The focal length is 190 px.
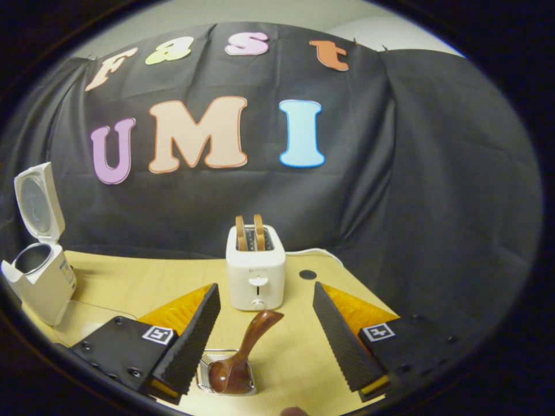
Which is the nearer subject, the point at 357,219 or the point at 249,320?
the point at 249,320

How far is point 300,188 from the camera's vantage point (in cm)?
66.6

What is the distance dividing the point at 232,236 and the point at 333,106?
0.668m

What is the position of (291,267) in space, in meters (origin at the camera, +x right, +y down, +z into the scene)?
(0.045, 0.218, 0.567)

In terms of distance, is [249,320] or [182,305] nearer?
[182,305]

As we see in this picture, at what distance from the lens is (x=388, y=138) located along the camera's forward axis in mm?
638

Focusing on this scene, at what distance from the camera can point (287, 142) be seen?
63.6 centimetres

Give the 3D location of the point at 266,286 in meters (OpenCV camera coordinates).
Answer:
(-0.021, 0.178, 0.339)

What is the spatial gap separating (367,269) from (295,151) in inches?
26.82

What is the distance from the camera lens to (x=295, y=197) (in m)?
0.670

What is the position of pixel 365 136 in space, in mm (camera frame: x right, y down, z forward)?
(354, -325, 629)

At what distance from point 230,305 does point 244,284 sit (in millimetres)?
121

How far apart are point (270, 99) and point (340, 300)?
725mm

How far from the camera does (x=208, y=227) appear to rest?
2.213 ft

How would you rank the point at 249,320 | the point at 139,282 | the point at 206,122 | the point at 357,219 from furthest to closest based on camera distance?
the point at 357,219 → the point at 206,122 → the point at 139,282 → the point at 249,320

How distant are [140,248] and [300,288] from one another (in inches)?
26.70

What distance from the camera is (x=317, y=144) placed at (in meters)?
0.641

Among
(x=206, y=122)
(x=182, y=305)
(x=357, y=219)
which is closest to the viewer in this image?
(x=182, y=305)

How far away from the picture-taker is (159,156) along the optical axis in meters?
0.561

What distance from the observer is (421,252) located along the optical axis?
20.95 inches

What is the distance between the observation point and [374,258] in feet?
2.457

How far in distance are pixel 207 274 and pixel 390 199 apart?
771 mm

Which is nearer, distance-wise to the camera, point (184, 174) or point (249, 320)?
point (249, 320)
